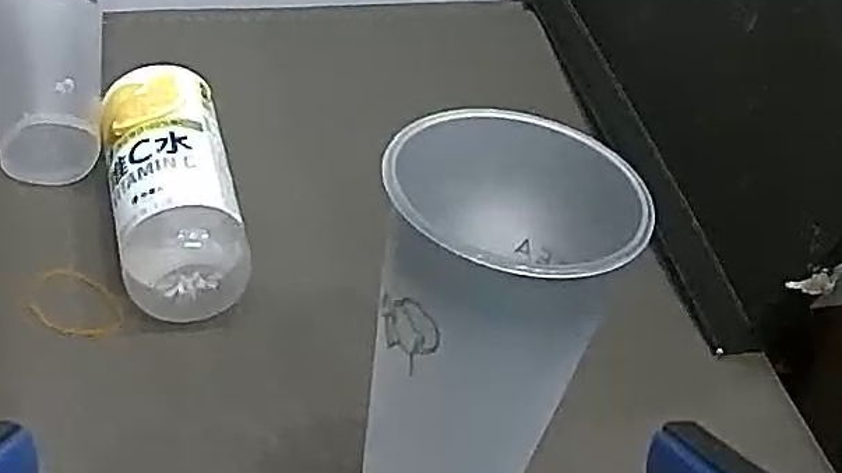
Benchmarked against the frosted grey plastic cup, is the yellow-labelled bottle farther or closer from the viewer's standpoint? farther
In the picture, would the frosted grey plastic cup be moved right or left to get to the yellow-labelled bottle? left
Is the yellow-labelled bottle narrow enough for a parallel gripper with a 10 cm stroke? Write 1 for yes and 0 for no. 1
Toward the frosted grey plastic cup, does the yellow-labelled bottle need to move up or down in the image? down
